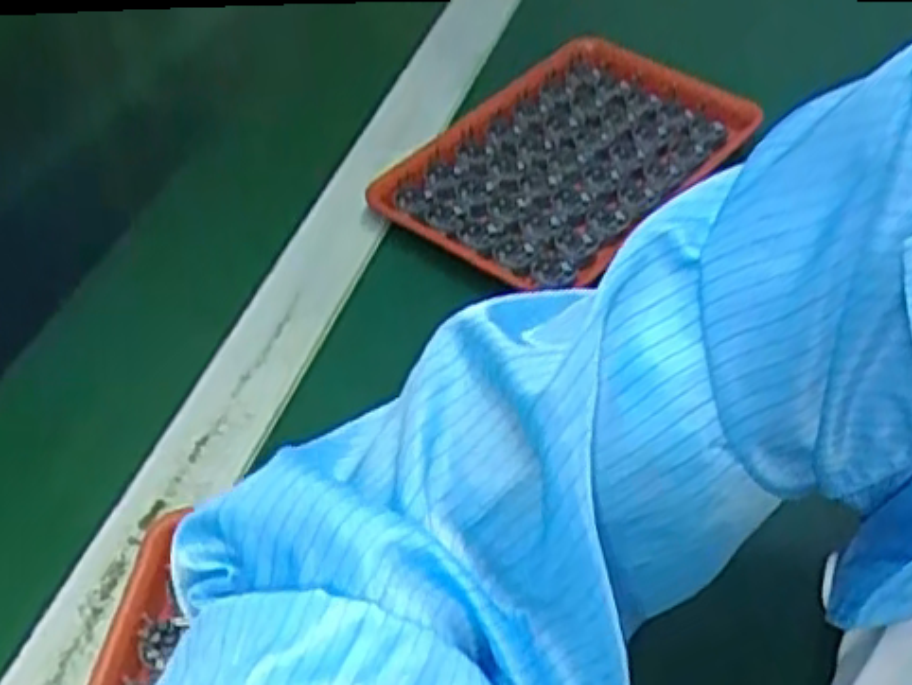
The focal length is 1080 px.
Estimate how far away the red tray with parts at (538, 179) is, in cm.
69.1
